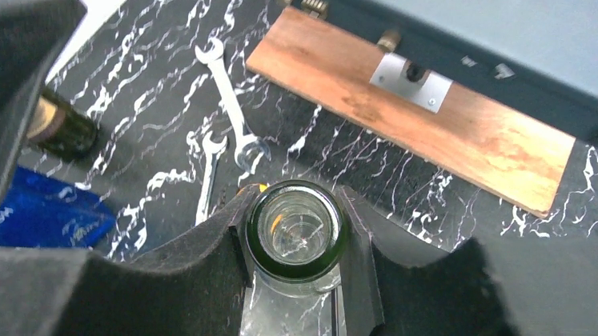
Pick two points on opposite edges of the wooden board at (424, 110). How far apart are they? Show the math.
Actual span ≈ 43.7 cm
Opposite edges: (267, 32), (559, 178)
Span in the image = sqrt((559 - 267)^2 + (178 - 32)^2) = 326 px
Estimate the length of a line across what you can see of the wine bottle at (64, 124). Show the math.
Actual span ≈ 6.6 cm
Opposite edges: (50, 153), (73, 108)
Span in the image = sqrt((73 - 50)^2 + (153 - 108)^2) = 51 px
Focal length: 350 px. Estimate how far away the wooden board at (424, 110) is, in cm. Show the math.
Distance = focal length * actual span / span in the image = 350 * 43.7 / 326 = 46.9 cm
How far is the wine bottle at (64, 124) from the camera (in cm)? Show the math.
Distance = focal length * actual span / span in the image = 350 * 6.6 / 51 = 45.3 cm
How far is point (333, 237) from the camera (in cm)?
11.4
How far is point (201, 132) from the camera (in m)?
0.482
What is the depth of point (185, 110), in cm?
49.4
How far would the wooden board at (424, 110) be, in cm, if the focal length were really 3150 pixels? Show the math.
Distance = focal length * actual span / span in the image = 3150 * 43.7 / 326 = 422.3 cm
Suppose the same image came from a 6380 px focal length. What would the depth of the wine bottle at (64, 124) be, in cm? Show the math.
Distance = focal length * actual span / span in the image = 6380 * 6.6 / 51 = 825.6 cm
